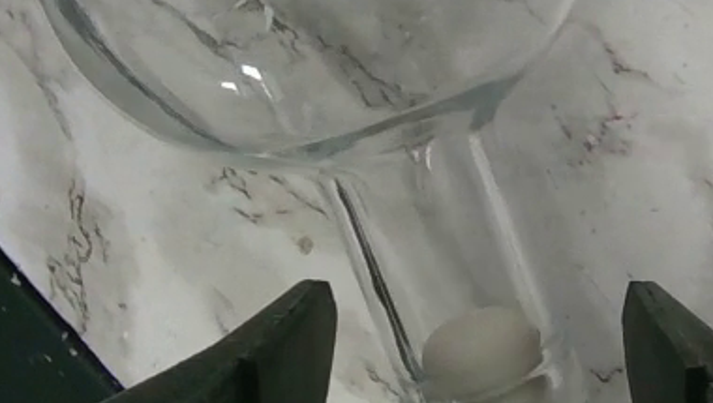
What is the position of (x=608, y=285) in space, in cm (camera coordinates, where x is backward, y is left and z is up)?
(-18.2, -5.8, -2.0)

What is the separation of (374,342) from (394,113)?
59mm

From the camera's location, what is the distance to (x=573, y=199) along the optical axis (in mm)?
181

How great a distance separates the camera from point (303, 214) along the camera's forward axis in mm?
206

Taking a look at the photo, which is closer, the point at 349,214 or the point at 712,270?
the point at 712,270

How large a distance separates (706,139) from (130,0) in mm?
138

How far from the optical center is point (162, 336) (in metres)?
0.229

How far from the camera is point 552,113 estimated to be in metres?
0.179

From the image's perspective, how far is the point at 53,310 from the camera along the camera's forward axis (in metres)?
0.242

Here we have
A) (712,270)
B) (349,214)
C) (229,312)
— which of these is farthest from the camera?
(229,312)

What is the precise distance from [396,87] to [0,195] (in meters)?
0.116

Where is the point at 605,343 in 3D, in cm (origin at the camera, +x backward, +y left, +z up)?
(-18.6, -5.8, -3.4)

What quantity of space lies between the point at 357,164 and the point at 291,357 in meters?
0.074

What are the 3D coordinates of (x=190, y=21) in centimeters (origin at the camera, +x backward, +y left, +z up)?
(-20.2, 3.8, 4.2)

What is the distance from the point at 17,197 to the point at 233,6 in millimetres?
84

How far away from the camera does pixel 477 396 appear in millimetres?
138

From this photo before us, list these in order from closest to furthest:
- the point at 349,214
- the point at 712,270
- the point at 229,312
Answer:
the point at 712,270 < the point at 349,214 < the point at 229,312

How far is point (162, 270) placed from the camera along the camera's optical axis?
0.736 ft

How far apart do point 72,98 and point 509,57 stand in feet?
0.372

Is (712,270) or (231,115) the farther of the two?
(231,115)

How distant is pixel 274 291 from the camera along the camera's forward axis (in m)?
0.214

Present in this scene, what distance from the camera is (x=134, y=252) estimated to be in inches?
8.91
